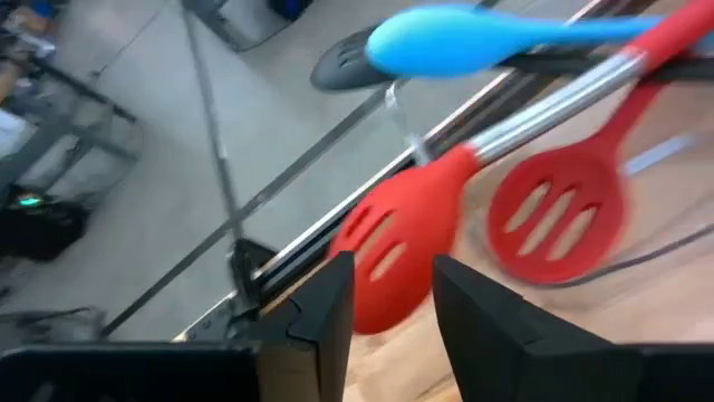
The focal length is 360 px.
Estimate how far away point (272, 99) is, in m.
2.014
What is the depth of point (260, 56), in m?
2.283
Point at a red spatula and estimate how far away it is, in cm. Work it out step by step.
Position in the image: (573, 169)
Edge pixels: (562, 147), (619, 232)
Apparent size = sqrt((619 - 562)^2 + (232 - 147)^2) = 102 px
Actual size ≈ 5.1 cm
Depth = focal length * actual size / apparent size = 360 * 5.1 / 102 = 18.0 cm
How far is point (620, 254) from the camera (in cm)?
22.0
